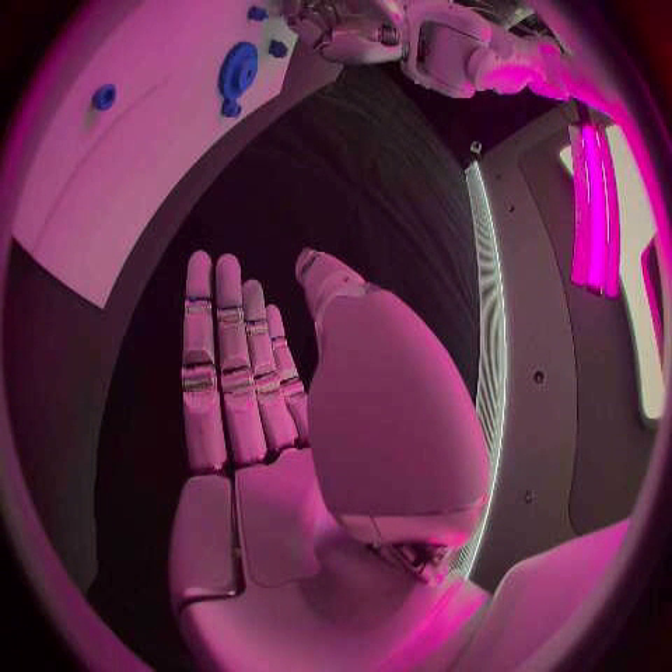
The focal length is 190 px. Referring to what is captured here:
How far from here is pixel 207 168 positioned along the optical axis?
0.667 ft

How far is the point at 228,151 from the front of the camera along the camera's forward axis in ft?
0.76
